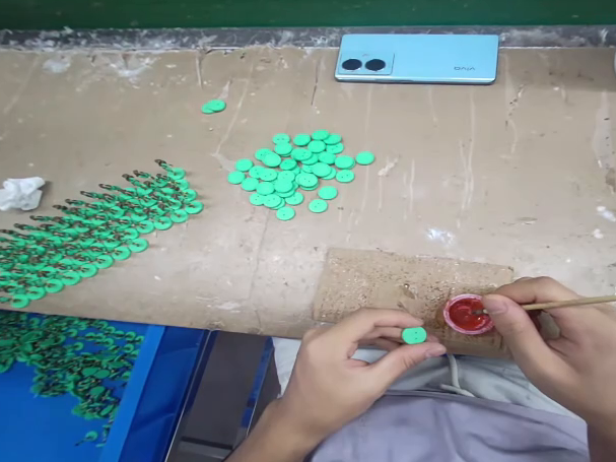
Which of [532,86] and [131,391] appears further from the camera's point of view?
[131,391]

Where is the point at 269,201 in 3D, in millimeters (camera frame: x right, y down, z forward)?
(-34, -36, 322)

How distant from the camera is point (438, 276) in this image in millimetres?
262

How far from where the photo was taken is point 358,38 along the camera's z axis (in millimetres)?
354

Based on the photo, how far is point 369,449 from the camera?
282mm

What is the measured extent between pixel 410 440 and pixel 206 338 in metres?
0.351

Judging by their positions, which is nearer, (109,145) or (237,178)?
(237,178)

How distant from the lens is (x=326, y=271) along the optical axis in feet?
0.946

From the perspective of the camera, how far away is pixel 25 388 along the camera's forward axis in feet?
1.848

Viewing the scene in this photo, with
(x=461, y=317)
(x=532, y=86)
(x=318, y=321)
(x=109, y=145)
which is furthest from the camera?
(x=109, y=145)

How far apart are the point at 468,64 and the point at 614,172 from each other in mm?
197

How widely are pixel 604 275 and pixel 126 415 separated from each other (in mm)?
542

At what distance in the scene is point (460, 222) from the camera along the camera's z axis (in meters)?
0.277

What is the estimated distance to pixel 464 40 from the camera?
1.058 feet

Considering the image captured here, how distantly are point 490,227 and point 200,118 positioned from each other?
331 mm

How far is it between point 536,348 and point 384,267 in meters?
0.137

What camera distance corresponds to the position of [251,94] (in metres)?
0.370

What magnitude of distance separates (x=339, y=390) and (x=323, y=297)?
99 mm

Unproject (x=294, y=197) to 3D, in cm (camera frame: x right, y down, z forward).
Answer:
(-1.1, -4.1, 31.9)

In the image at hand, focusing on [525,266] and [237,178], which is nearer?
[525,266]

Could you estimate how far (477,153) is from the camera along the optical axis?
294 millimetres

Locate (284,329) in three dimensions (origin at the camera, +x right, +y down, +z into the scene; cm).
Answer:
(-2.0, 11.6, 28.3)

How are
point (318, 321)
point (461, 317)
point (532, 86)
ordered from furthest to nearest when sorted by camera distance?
point (532, 86) > point (318, 321) > point (461, 317)
